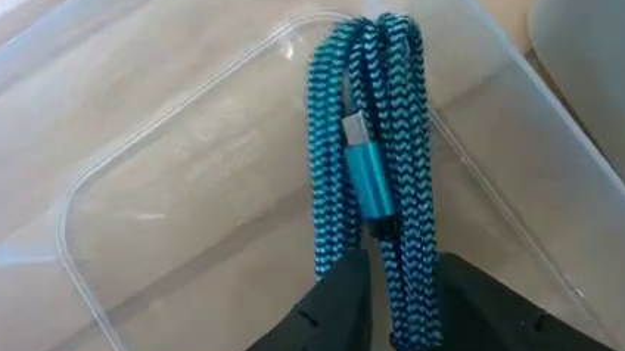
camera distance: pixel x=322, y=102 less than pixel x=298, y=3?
Yes
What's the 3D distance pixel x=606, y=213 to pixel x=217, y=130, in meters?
0.120
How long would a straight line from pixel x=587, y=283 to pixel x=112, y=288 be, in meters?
0.140
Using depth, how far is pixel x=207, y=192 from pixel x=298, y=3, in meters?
0.066
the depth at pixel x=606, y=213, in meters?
0.132
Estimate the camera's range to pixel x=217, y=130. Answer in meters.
0.151
